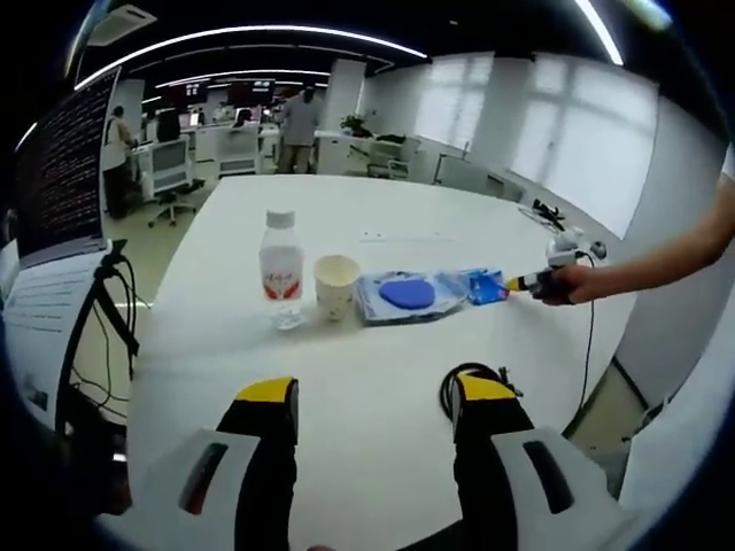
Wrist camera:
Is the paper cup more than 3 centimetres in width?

Yes

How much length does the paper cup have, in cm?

10.0 centimetres

